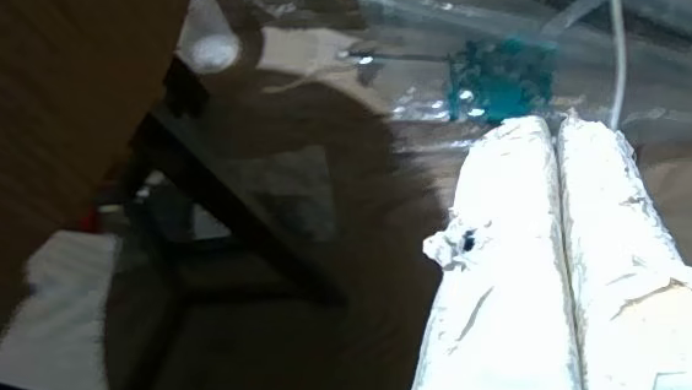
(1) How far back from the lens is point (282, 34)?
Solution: About 923 mm
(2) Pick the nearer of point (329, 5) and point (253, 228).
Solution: Point (253, 228)
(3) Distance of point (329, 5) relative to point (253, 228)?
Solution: About 399 mm
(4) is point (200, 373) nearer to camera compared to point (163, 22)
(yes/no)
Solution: No
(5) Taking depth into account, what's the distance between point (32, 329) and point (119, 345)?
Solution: About 99 mm
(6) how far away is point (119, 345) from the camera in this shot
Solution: About 839 mm
